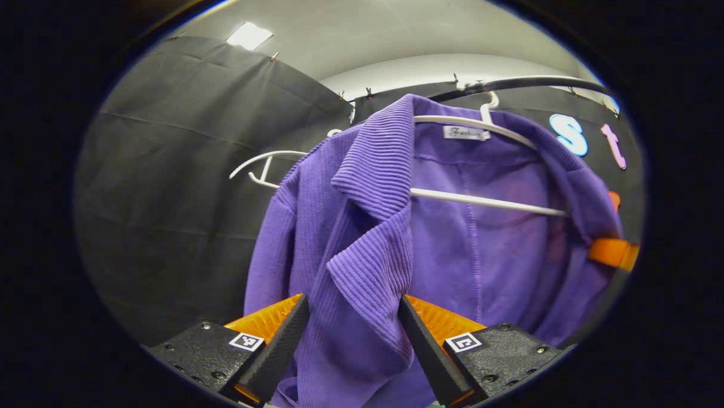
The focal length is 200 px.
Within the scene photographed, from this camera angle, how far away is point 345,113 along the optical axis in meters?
1.008

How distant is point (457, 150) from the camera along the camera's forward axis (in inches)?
6.62

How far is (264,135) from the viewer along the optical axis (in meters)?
0.636

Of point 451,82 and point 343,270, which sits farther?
point 451,82

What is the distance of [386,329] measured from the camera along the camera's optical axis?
0.285ft

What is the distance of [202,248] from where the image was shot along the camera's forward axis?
1.469 feet

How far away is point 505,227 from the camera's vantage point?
0.495ft

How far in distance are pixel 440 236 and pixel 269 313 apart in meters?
0.148

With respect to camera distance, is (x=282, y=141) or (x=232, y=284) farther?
(x=282, y=141)

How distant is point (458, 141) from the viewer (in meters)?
0.165

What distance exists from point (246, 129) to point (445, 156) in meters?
0.704

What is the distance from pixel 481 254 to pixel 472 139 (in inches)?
5.04

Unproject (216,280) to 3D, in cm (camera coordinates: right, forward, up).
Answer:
(-49.9, 46.4, -29.5)

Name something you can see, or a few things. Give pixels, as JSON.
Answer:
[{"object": "dark rail", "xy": [514, 84]}, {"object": "black cloth wall", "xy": [173, 198]}, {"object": "purple jacket", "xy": [358, 239]}, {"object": "white hanger", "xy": [483, 201]}]

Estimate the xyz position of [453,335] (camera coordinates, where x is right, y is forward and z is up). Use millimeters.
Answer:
(45, 63, -71)

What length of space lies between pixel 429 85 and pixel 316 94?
59.9 centimetres

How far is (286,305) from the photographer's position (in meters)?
0.103

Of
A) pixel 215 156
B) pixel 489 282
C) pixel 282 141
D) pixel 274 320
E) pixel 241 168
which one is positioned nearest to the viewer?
pixel 274 320
